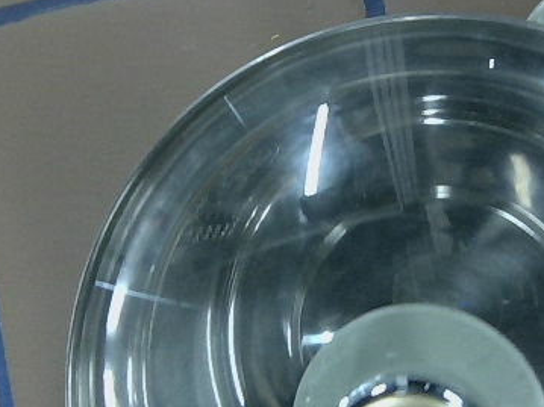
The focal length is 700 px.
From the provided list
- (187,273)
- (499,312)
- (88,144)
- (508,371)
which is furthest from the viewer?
(88,144)

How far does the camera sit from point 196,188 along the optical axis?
26.0cm

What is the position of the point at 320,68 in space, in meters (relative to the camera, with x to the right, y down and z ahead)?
(0.017, -0.046, 0.240)

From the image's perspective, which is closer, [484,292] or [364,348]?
[364,348]

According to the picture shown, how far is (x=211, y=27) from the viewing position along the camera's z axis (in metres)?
0.38

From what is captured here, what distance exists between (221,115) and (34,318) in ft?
0.73

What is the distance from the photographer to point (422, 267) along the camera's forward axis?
0.30m

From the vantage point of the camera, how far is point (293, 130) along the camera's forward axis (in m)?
0.26

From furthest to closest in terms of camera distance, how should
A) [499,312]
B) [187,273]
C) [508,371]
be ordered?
[499,312] → [187,273] → [508,371]

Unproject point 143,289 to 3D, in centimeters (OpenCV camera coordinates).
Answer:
(-4.5, 3.1, 25.9)

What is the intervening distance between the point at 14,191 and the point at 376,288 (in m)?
0.22

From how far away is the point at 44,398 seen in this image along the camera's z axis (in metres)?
0.41

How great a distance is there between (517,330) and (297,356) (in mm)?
97

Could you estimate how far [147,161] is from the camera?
0.818ft

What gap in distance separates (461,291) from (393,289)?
0.098 feet

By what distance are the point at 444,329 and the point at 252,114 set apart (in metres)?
0.11

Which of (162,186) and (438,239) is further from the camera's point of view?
(438,239)

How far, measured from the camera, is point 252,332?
1.008 feet

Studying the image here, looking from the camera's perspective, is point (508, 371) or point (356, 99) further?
point (356, 99)

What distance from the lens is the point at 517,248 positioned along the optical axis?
29.1 centimetres

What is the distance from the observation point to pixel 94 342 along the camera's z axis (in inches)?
9.99

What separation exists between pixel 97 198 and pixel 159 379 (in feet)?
0.52

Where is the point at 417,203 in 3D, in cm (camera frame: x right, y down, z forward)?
(6.2, 0.0, 29.7)
